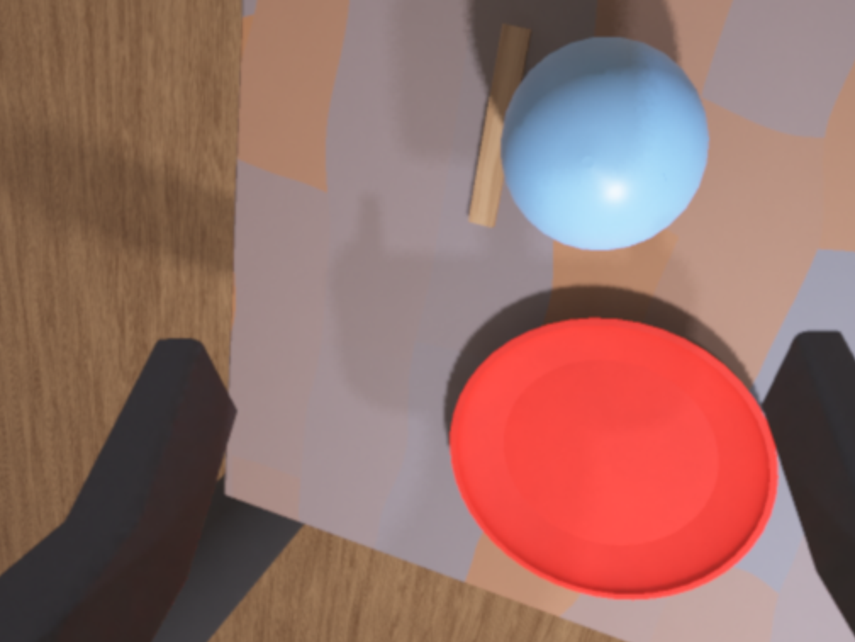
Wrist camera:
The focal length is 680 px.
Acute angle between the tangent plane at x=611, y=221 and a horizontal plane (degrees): 37 degrees
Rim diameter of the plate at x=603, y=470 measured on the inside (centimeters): 13.3 cm
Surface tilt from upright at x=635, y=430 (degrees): 90 degrees
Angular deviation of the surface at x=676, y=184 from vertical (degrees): 38 degrees
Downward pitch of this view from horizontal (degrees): 60 degrees
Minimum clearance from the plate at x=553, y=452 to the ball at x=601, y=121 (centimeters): 3.8 cm
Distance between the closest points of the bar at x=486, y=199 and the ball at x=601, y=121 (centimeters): 1.5 cm
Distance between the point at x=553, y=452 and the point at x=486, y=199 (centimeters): 11.7 cm
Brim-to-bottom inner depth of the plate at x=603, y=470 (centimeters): 1.1 cm
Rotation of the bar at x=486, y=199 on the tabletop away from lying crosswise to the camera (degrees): 81 degrees
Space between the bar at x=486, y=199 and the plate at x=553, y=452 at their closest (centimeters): 4.4 cm
